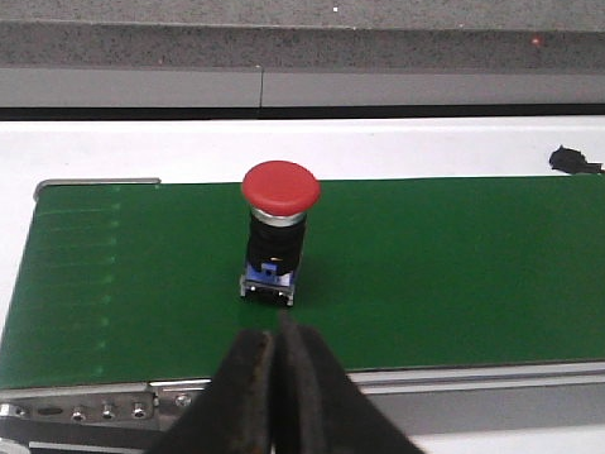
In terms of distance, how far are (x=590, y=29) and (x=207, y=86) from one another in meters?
0.343

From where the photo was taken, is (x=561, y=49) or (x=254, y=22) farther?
(x=561, y=49)

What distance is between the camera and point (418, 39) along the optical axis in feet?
1.794

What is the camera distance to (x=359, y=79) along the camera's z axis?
578 millimetres

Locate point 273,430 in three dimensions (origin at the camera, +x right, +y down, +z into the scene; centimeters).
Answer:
(-0.5, 3.3, 10.0)

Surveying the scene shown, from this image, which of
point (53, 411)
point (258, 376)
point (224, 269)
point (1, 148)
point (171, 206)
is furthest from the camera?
point (1, 148)

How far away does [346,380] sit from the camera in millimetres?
91

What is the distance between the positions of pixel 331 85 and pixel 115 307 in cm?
32.8

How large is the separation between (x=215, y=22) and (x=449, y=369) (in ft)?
1.119

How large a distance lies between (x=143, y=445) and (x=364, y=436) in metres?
0.253

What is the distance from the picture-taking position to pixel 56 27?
1.620 feet

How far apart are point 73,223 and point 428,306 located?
0.710 feet

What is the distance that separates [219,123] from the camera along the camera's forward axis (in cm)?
57.7

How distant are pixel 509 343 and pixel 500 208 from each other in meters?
0.111

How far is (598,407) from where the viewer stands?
15.73 inches

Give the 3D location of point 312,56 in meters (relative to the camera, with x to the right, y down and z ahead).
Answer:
(0.009, -0.149, 0.545)

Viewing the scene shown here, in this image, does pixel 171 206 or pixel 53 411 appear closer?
pixel 53 411

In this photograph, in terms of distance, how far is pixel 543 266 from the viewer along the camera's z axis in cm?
38.6

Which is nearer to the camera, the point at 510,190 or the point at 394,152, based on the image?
the point at 510,190

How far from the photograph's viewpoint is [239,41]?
1.722 feet

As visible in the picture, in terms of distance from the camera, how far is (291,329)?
11.3 centimetres

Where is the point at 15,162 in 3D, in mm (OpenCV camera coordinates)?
(-237, -53, 508)

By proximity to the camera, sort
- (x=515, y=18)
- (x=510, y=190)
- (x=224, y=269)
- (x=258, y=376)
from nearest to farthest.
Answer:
(x=258, y=376)
(x=224, y=269)
(x=510, y=190)
(x=515, y=18)
